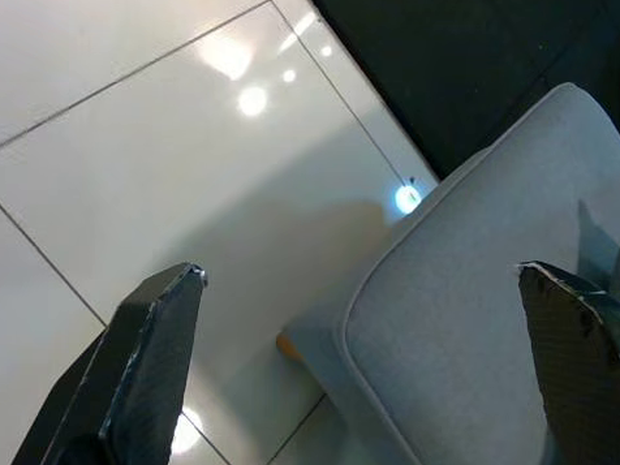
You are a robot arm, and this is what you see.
Which has more distance from the camera: point (x=43, y=291) or point (x=50, y=423)?
Answer: point (x=43, y=291)
Work out how far the white floor tiles at (x=98, y=111) is from point (x=68, y=311). Report lengths in cm.
Answer: 29
closest to cam between point (x=68, y=311) and point (x=214, y=159)?
Answer: point (x=68, y=311)
How far does the camera sit from the white floor tiles at (x=98, y=111) (cm)?
Answer: 79
I want to know how far point (x=42, y=85) is from the camera. Report lengths in cm.
Answer: 76
quick q: point (x=52, y=146) under 150 centimeters from the cam?
Answer: Yes.
How long would a straight line from point (x=43, y=291) to point (x=214, y=159) be (cm)?
Answer: 32
how far away is point (x=50, y=423) from point (x=52, y=146)
Report lengths in cm.
Answer: 77
